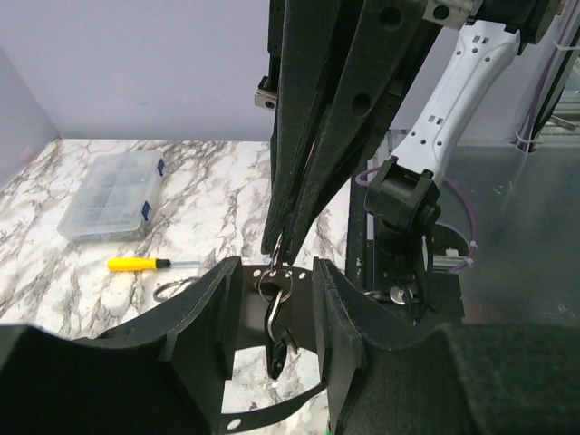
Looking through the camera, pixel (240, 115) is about 76.5 centimetres away.
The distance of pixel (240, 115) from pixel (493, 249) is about 54.8 centimetres.
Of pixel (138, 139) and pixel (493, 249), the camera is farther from pixel (138, 139).
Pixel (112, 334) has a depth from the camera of 7.3 centimetres.
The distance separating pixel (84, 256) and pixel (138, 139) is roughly 35.8 centimetres.
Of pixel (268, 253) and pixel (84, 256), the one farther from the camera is pixel (84, 256).
